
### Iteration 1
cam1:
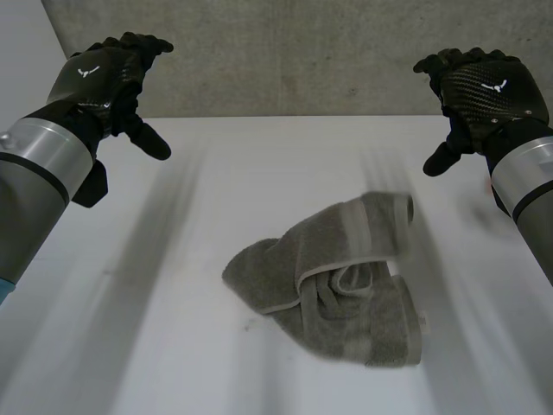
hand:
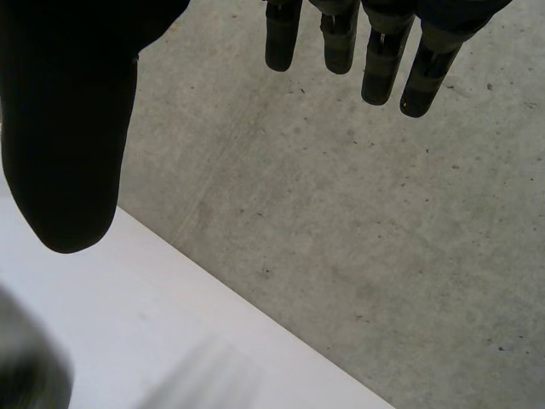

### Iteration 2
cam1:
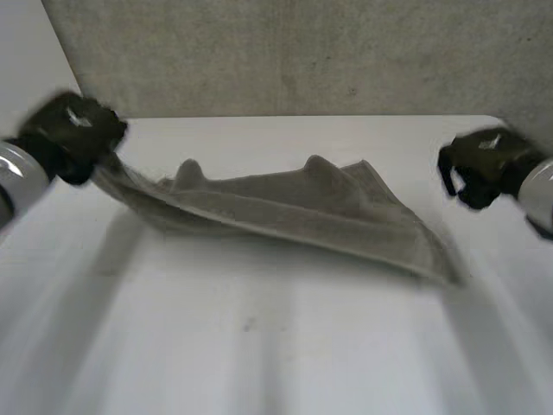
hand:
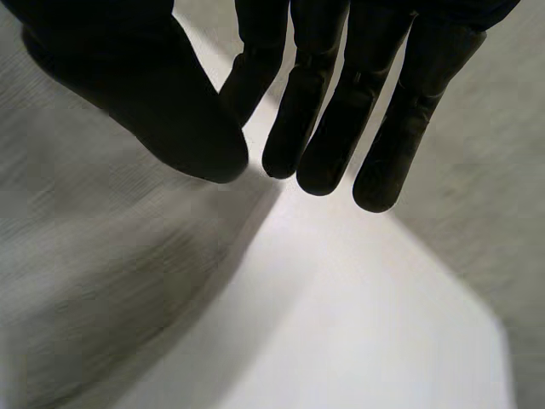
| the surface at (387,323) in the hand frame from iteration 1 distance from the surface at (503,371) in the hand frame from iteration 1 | 0.214 meters. |
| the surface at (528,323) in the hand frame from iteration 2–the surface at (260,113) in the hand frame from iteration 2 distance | 0.625 meters. |
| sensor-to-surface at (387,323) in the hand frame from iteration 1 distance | 0.646 meters. |
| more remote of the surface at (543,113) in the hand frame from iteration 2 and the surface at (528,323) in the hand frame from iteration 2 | The surface at (528,323) in the hand frame from iteration 2. |
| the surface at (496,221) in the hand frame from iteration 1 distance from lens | 0.599 meters. |
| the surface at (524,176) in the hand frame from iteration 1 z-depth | 0.588 meters. |
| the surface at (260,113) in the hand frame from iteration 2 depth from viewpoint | 0.653 meters. |
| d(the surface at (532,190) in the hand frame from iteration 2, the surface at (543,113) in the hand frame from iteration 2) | 0.122 meters. |
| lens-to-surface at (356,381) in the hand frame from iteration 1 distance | 0.654 meters. |
